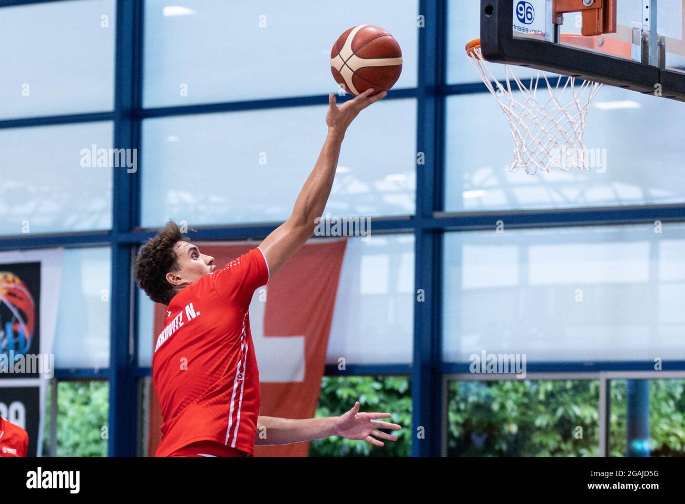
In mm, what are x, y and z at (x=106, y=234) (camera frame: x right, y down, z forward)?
(-2030, -152, 8875)

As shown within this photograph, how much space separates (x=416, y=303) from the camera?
26.1 ft

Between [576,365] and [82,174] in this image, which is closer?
[576,365]

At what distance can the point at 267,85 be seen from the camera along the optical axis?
8.78 m

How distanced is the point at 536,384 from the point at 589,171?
64.6 inches

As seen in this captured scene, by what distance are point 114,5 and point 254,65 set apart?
146 centimetres

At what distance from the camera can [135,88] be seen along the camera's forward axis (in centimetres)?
910

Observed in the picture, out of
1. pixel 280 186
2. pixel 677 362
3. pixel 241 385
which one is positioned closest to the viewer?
pixel 241 385

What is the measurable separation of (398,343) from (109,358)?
2.52 metres

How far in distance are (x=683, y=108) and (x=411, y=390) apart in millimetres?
2898

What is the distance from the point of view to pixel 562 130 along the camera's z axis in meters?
6.18

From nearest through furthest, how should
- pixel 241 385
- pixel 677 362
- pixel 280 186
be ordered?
pixel 241 385, pixel 677 362, pixel 280 186

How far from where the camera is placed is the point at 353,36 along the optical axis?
5.47 meters

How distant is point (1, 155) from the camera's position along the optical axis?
31.3 feet

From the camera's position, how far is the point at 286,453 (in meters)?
8.09

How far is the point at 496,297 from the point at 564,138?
1785mm

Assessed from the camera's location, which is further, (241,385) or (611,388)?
(611,388)

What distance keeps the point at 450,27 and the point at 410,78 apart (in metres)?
0.52

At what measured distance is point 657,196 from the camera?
7.52m

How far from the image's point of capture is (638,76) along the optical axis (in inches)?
187

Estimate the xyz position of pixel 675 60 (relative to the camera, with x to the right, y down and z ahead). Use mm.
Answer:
(1596, -914, 4945)

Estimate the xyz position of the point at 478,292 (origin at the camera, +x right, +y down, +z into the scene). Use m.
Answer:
(1.04, 0.31, 7.91)

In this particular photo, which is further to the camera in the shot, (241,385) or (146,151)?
(146,151)
